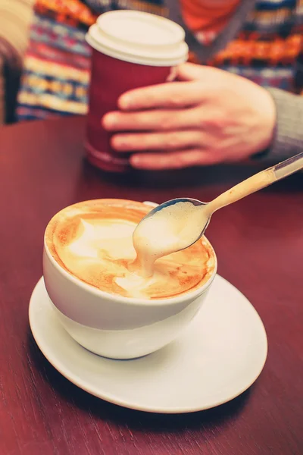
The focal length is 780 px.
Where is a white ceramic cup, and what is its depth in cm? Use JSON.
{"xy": [117, 313], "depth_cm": 45.5}
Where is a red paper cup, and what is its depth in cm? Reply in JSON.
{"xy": [126, 71], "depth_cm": 66.7}
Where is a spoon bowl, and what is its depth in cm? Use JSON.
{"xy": [180, 201], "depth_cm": 50.3}
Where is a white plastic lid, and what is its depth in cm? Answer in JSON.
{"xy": [139, 38], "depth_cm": 67.7}
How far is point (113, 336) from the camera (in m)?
0.467
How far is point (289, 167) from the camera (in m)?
0.482
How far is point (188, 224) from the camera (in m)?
0.502
